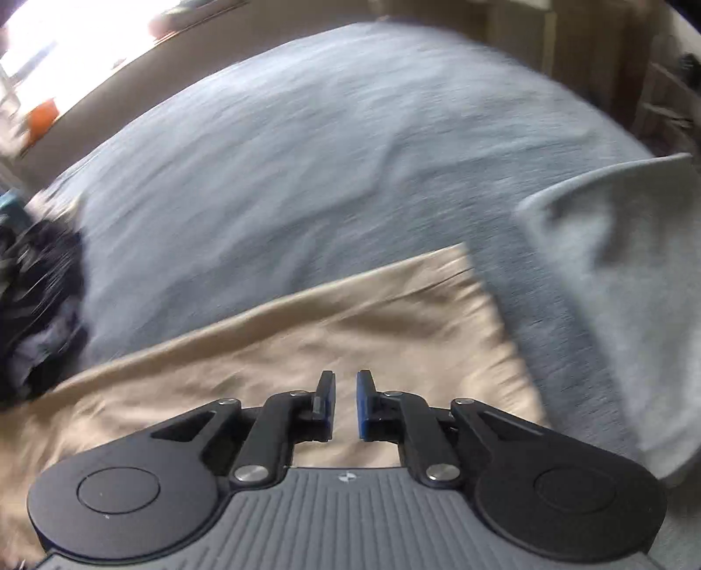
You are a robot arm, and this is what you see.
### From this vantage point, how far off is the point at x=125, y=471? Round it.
0.05 meters.

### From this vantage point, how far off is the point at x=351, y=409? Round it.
0.19 meters.

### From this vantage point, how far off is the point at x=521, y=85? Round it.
0.36 meters.

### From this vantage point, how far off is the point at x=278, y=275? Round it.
0.26 meters.

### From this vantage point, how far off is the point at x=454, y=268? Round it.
0.23 meters.

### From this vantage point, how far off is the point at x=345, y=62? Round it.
0.48 meters.

